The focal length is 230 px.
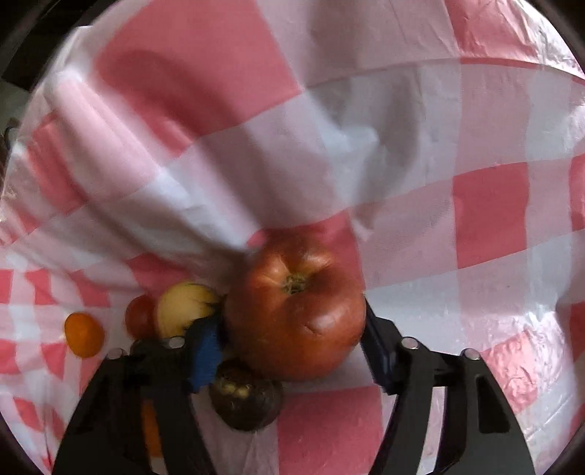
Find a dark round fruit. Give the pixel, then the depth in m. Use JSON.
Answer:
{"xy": [245, 402], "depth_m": 0.083}

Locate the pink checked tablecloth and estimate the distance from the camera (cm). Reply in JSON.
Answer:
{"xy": [402, 145], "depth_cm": 6.6}

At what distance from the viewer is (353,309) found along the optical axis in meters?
0.081

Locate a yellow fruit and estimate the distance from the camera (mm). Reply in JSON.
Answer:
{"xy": [182, 307], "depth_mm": 101}

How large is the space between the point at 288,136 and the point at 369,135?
2.6 cm

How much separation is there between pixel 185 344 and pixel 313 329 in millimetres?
49

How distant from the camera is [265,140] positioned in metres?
0.065

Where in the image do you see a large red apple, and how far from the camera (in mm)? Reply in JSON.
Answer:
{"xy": [295, 307], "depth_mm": 76}

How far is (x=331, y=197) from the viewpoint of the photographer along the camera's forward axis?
0.085m

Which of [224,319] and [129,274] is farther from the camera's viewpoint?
[129,274]

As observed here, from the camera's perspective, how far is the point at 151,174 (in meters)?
0.062

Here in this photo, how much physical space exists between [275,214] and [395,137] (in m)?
0.056

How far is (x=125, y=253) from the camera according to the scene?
11.4 cm

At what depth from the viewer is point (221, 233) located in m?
0.093

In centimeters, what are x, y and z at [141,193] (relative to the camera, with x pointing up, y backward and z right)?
(1.7, -6.5, -5.4)

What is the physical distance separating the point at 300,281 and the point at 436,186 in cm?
7.1

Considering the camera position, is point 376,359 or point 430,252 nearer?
point 376,359

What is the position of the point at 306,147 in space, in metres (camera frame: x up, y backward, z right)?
(0.030, -0.067, 0.004)

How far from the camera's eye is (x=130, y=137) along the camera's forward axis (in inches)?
2.07

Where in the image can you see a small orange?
(84, 334)

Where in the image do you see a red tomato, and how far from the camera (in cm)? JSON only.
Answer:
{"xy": [138, 316], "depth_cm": 12.1}

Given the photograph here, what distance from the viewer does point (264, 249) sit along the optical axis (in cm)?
10.0
